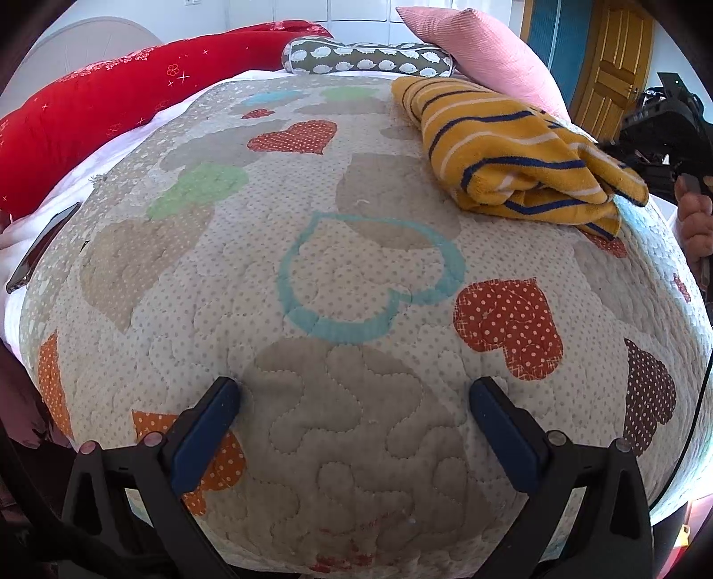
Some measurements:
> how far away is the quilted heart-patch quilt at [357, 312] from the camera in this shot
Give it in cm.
Approximately 11.7 cm.
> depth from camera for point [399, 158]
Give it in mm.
Somewhere near 200 mm.
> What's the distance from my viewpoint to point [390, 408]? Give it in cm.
About 9.6 cm from the camera.
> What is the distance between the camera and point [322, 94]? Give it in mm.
The camera is 331 mm from point [322, 94].
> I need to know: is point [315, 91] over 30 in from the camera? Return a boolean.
false
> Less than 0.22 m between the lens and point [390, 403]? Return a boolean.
true
